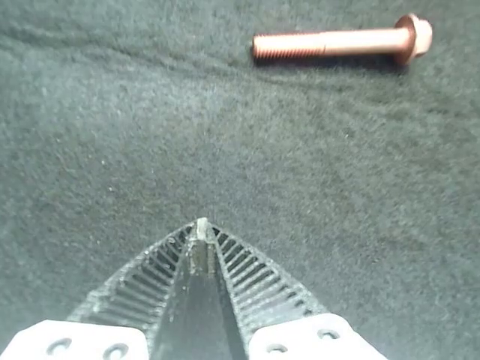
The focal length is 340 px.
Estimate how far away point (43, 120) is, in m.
0.14
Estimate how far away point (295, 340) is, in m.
0.07
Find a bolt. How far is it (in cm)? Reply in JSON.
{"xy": [341, 42], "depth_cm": 15.7}
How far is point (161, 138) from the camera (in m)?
0.15
